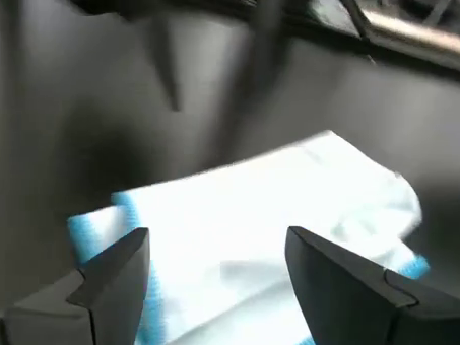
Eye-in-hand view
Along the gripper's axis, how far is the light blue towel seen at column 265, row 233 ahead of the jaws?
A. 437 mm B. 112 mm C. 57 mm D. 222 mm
C
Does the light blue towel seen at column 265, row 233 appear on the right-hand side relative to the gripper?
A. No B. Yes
B
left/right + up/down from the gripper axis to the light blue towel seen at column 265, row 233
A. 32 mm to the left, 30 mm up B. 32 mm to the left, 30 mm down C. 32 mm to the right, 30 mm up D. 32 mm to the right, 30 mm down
D
